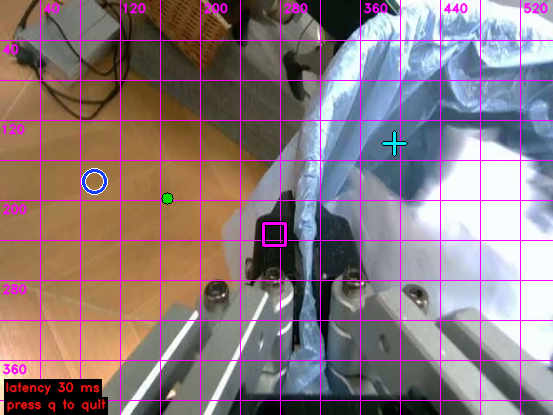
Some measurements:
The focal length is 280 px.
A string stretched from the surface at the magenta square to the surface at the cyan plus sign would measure 11.0 cm.
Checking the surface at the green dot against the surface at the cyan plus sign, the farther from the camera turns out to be the surface at the green dot.
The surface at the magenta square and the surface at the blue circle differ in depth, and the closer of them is the surface at the magenta square.
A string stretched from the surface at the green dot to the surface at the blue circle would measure 19.3 cm.
